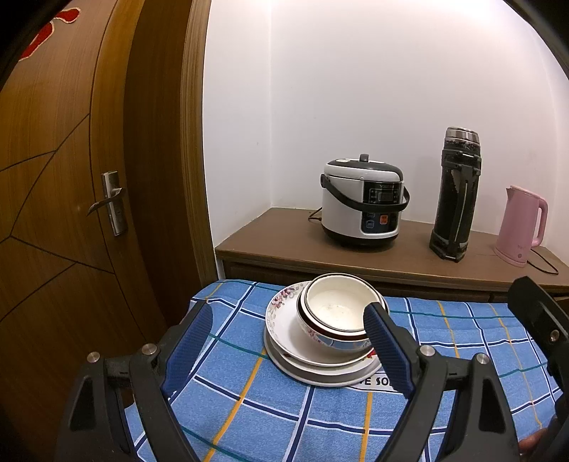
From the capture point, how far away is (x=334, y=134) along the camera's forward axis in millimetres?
698

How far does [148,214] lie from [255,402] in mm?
452

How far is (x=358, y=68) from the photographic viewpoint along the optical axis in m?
0.564

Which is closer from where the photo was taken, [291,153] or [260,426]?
[260,426]

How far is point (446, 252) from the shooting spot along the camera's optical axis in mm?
443

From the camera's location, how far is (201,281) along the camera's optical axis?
1.544 feet

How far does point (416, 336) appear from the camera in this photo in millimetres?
298

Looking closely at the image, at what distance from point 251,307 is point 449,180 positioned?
1.746ft

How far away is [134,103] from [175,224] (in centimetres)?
32.0

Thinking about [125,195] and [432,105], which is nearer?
[125,195]

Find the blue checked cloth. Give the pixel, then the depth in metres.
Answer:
(248, 408), 0.207 metres

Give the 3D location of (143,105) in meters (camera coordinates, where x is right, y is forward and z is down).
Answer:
(-0.319, 0.332, -0.309)

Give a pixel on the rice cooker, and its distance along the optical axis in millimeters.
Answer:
(362, 210), 447 millimeters

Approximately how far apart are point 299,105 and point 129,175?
24.03 inches

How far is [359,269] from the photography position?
1.421ft

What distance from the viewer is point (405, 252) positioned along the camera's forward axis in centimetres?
49.0

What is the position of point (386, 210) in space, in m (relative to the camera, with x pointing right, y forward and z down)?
(0.221, 0.448, -0.076)

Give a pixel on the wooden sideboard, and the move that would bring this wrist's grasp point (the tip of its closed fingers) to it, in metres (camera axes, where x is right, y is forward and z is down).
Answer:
[284, 238], offset (-0.005, 0.445, -0.051)

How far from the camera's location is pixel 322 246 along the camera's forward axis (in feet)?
1.725

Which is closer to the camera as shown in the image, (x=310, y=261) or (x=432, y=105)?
(x=310, y=261)
